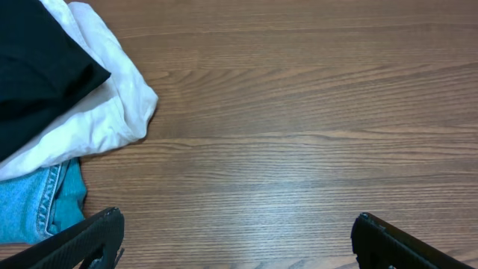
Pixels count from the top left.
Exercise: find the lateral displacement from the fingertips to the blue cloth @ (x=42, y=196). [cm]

22.4 centimeters to the left

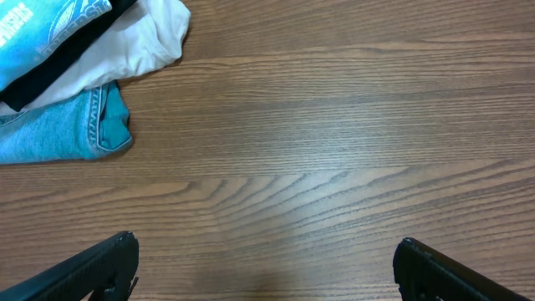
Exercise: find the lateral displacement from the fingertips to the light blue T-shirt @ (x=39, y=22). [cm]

20.0 centimeters to the left

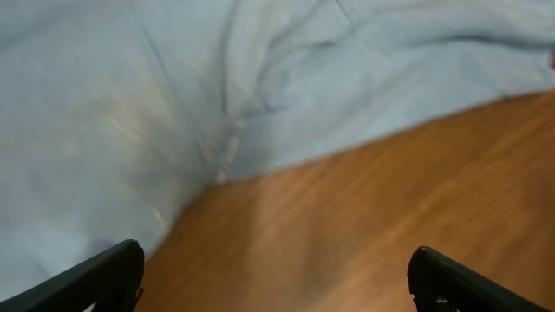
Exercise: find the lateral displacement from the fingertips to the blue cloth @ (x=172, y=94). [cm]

6.7 centimeters to the left

